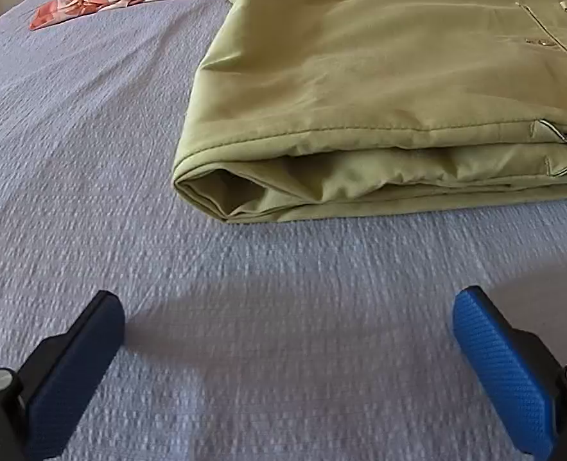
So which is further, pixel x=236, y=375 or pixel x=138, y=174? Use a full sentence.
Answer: As for pixel x=236, y=375 and pixel x=138, y=174, the farther away is pixel x=138, y=174.
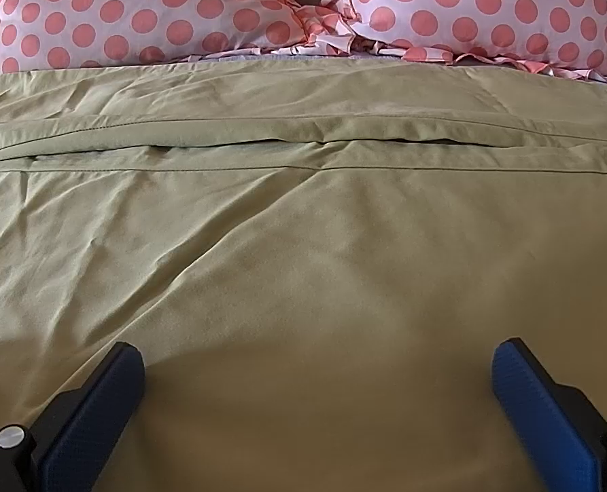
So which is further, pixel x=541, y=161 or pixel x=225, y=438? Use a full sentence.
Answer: As for pixel x=541, y=161 and pixel x=225, y=438, the farther away is pixel x=541, y=161.
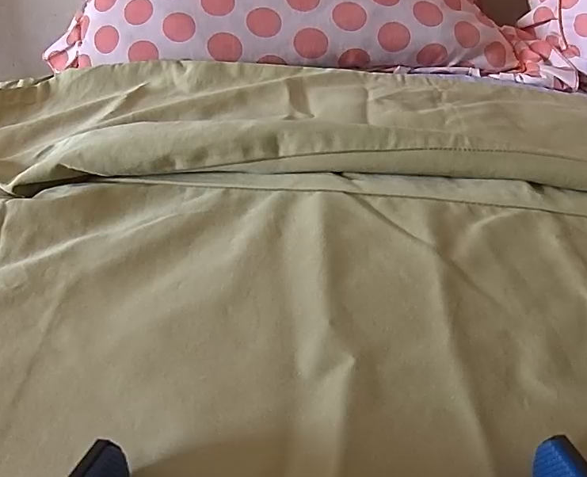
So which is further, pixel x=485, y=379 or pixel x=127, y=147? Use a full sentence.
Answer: As for pixel x=485, y=379 and pixel x=127, y=147, the farther away is pixel x=127, y=147.
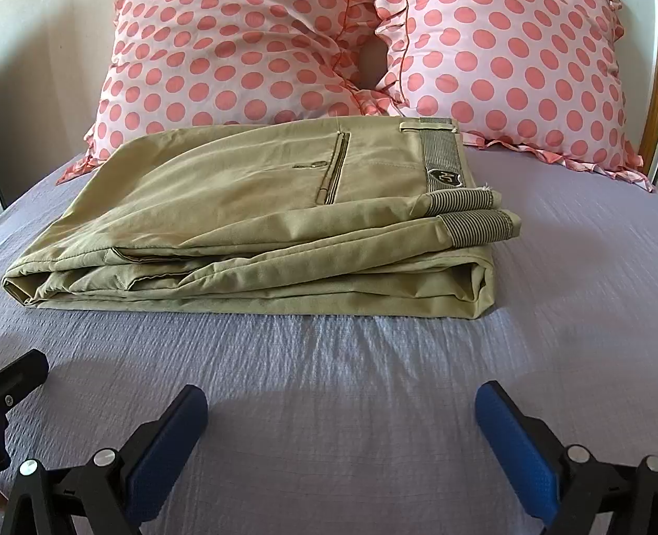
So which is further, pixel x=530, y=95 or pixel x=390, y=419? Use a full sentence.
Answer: As for pixel x=530, y=95 and pixel x=390, y=419, the farther away is pixel x=530, y=95.
